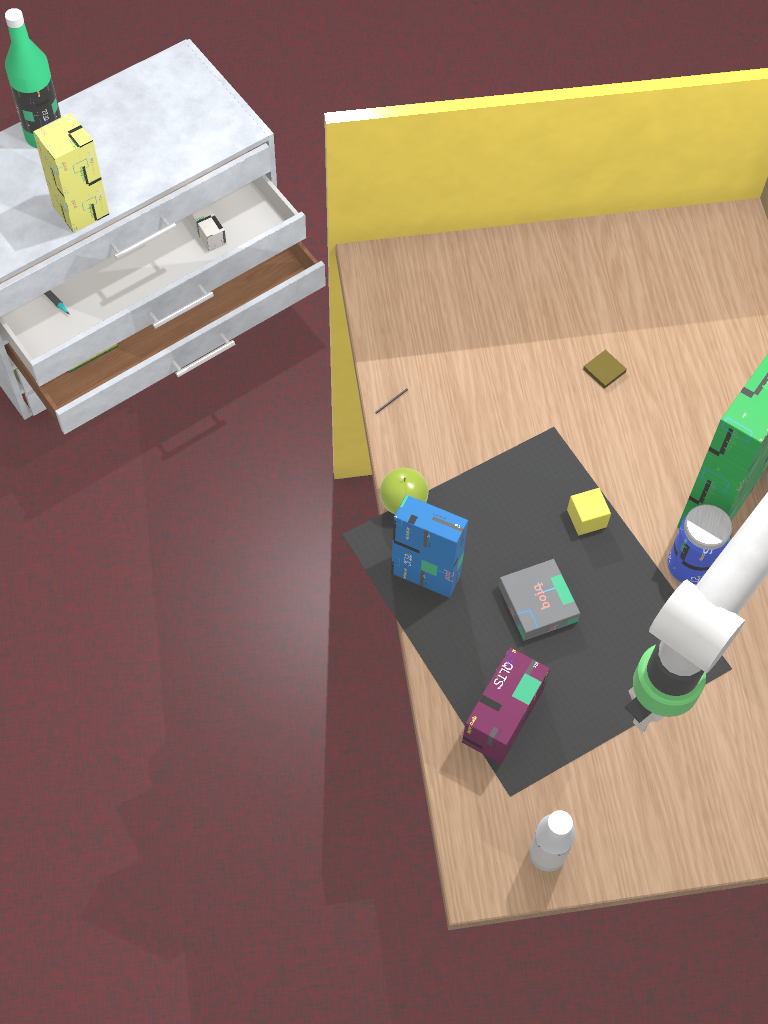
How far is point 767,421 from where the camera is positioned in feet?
6.321

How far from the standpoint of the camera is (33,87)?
108.62 inches

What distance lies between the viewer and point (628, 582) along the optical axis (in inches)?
84.48

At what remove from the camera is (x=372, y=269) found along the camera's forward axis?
7.852 feet

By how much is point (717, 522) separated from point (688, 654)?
2.018ft

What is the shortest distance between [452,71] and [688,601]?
2423mm

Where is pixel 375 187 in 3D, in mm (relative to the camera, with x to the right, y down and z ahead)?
(-13, -490, 2309)

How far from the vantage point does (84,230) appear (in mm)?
2812

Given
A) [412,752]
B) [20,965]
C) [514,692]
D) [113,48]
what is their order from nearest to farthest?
[514,692] < [20,965] < [412,752] < [113,48]

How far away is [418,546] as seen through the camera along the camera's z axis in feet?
6.681

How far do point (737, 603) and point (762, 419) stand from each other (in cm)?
51.6

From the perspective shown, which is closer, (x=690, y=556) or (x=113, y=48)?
(x=690, y=556)

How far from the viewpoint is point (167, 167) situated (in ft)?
9.465

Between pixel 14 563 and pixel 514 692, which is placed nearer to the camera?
pixel 514 692

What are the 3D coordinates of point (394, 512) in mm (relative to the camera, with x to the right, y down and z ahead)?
(15, 1, 2159)

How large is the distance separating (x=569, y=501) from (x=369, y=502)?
0.936m

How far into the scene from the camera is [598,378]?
2.294 metres
